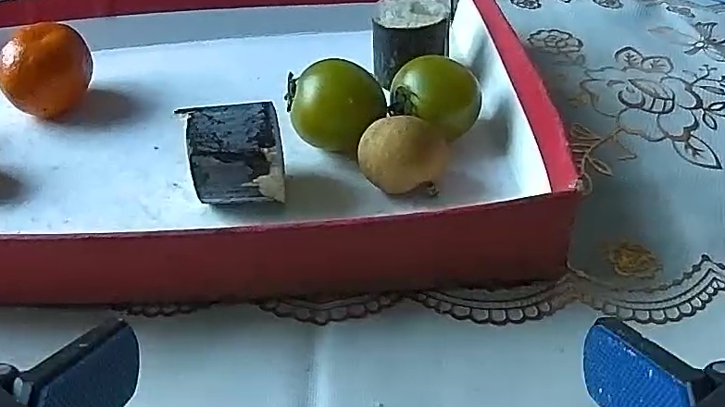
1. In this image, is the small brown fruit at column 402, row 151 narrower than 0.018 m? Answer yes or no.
No.
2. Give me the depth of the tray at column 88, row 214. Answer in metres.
Approximately 0.235 m.
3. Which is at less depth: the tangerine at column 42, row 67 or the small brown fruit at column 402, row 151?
The small brown fruit.
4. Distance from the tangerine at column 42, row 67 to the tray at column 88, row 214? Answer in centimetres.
Approximately 7.6 cm.
